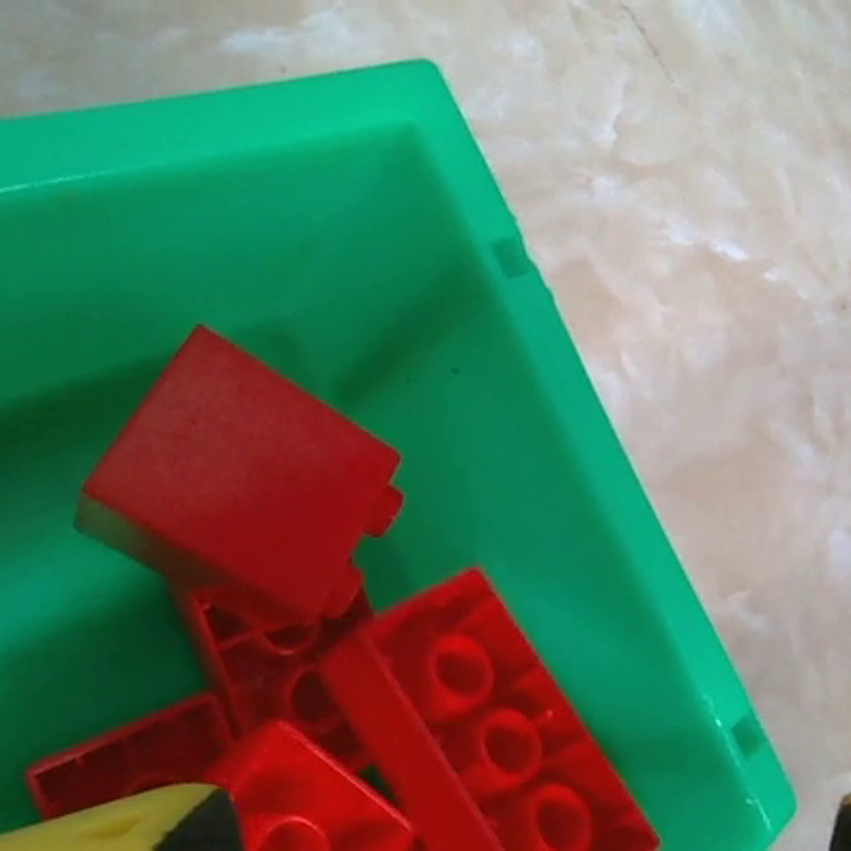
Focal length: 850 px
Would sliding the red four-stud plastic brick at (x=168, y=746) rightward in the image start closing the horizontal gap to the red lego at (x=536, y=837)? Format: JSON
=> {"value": "yes"}
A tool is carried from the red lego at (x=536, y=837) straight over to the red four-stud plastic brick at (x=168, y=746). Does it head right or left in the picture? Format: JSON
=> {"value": "left"}
